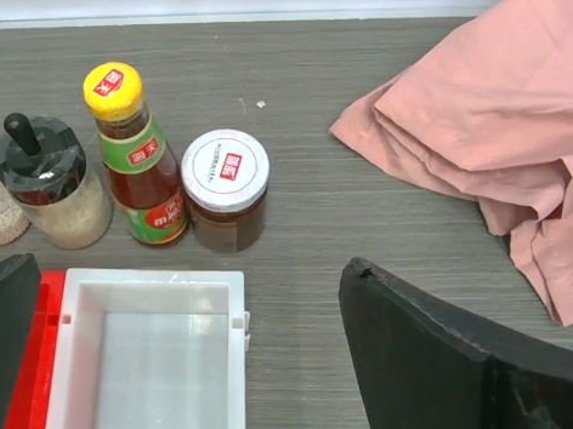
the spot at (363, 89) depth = 517 mm.
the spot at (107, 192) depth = 448 mm.
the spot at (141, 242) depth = 433 mm.
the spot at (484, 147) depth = 450 mm.
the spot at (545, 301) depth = 438 mm.
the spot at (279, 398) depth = 393 mm.
